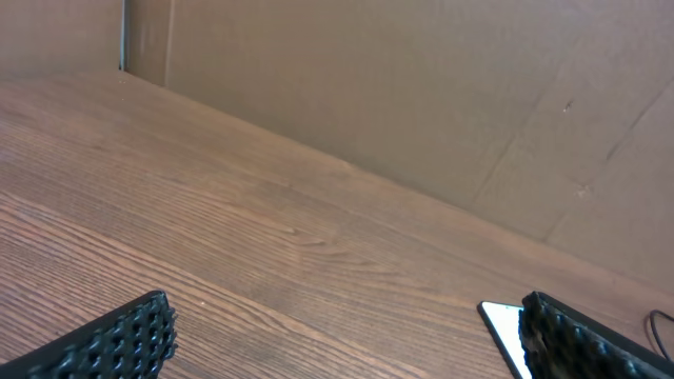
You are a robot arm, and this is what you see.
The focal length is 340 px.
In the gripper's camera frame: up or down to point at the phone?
down
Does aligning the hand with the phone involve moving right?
yes
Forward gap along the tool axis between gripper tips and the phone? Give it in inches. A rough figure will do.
roughly 8 in
